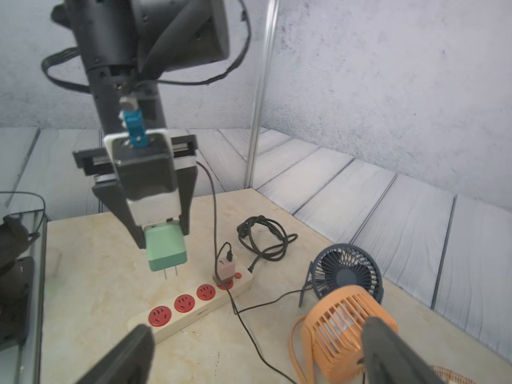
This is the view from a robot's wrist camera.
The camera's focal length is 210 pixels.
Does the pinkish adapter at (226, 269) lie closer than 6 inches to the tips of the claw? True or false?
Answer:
false
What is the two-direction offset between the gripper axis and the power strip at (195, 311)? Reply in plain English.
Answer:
To line the gripper up with the power strip at (195, 311) in its own frame, it should move 3.6 inches left and 9.1 inches down.
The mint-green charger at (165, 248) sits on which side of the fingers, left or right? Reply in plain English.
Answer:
Left for the mint-green charger at (165, 248).
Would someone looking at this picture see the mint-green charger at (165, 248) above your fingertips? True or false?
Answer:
True.
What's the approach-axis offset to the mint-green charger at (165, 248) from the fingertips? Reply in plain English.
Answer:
4.7 inches along the approach axis.
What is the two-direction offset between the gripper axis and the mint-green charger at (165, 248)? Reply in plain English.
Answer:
You'd move 3.4 inches left and 2.0 inches down.
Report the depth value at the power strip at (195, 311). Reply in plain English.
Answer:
14.7 inches from the camera.
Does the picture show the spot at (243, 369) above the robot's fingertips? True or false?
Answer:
False.
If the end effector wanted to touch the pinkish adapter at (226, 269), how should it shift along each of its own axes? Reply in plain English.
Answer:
Move 1.6 inches left, 7.9 inches down and 10.1 inches forward.
